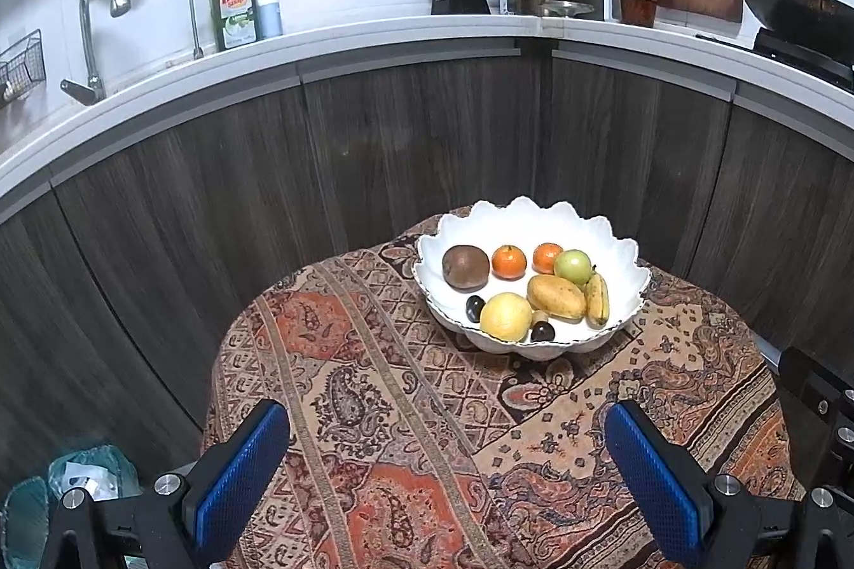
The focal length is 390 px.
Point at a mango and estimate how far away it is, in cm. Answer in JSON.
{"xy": [555, 297], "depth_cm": 44.2}
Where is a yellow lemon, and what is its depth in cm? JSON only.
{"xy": [505, 316], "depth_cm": 40.0}
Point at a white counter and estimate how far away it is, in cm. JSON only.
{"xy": [388, 34], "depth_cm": 46.7}
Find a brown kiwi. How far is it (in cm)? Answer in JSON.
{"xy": [465, 266], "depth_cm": 47.4}
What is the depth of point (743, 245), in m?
0.45
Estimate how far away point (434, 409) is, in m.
0.37
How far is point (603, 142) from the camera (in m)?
0.60
